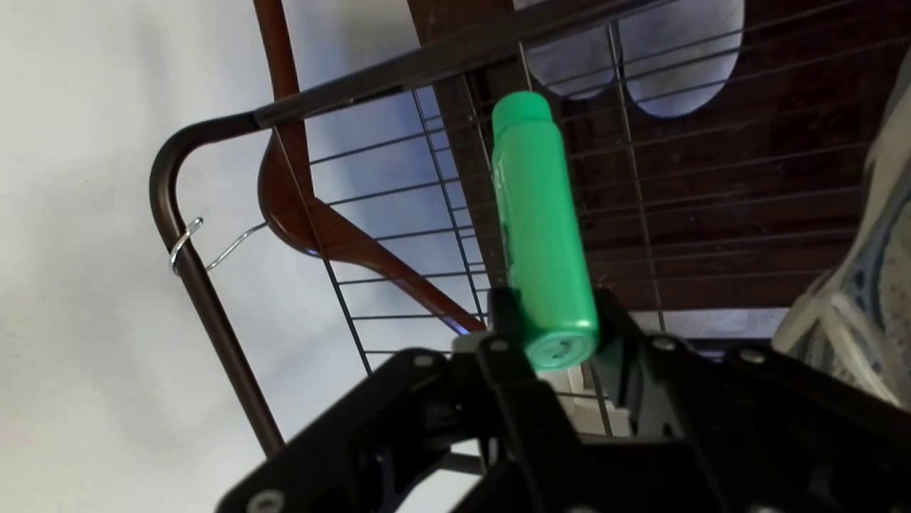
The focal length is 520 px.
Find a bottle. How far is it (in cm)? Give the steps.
Pixel: (544, 220)
Edge pixels: (503, 238), (577, 223)
Apparent size = sqrt((577 - 503)^2 + (238 - 223)^2) = 76 px
Real size ≈ 2.4 cm
Distance from the camera = focal length * real size / apparent size = 520 * 2.4 / 76 = 16.4 cm
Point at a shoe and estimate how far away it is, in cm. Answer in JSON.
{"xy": [840, 321], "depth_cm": 18.0}
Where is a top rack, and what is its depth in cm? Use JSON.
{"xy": [427, 66], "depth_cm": 28.4}
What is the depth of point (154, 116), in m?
0.595
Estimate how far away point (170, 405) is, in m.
0.605
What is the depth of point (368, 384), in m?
0.111
